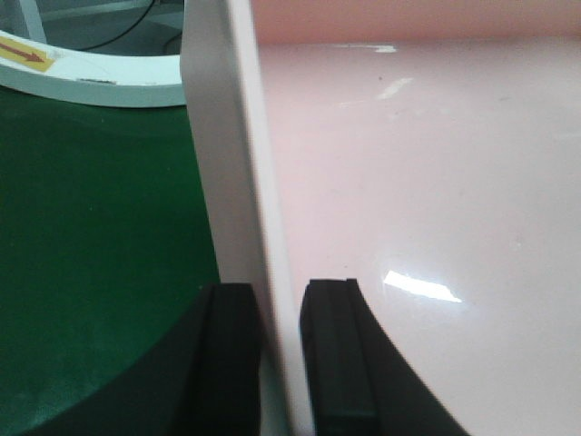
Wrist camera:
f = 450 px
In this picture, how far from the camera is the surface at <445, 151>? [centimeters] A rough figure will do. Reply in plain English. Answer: 23cm or so.
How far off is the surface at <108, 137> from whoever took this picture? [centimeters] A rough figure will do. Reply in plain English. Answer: Depth: 43cm.
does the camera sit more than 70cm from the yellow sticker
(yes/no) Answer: No.
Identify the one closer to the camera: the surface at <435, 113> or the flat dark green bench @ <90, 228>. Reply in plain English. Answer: That's the surface at <435, 113>.
